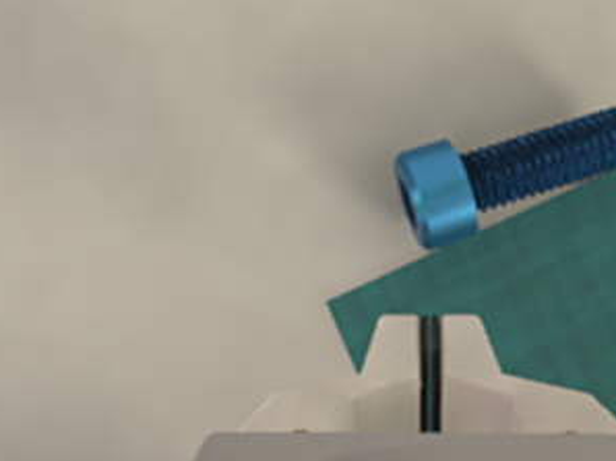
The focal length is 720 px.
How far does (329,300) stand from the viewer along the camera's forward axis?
18.5 cm

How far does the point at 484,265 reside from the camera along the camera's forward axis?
184 mm

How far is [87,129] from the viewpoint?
0.185 metres

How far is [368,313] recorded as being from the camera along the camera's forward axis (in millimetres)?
185

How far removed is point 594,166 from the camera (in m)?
0.166

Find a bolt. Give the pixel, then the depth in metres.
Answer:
(507, 172), 0.166 metres

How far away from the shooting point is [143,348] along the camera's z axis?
0.610ft

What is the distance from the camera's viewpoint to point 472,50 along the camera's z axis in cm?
18.4

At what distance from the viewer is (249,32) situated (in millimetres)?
185
